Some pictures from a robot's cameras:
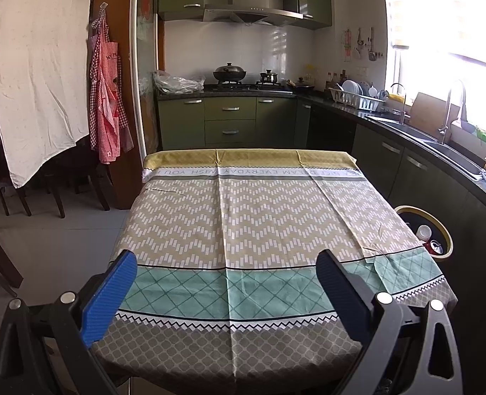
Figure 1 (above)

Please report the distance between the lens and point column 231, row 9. Approximately 136.7 centimetres.
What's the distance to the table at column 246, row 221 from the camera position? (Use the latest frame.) Approximately 39.8 centimetres.
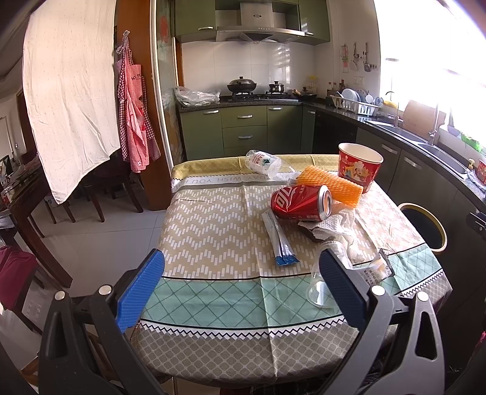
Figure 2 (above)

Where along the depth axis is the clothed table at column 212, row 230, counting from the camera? Approximately 36.2 centimetres.
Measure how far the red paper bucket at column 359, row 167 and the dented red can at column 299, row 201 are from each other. Approximately 21.5 centimetres.
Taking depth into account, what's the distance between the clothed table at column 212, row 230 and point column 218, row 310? Approximately 16.6 centimetres.
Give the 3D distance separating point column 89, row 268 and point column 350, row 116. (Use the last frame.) Approximately 226.6 centimetres.
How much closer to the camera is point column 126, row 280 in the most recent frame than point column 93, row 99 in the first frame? 88.7 centimetres.
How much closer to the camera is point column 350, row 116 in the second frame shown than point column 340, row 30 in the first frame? 46.8 centimetres.
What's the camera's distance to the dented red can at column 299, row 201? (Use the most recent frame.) Approximately 33.1 centimetres.
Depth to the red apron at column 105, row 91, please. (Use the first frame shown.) Approximately 98.3 centimetres.
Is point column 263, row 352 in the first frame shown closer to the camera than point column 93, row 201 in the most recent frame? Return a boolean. True
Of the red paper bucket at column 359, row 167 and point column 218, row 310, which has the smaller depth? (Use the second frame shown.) Point column 218, row 310.
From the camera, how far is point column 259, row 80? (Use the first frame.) Approximately 211.9 centimetres.
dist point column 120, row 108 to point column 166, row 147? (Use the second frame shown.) Approximately 45.5 centimetres.
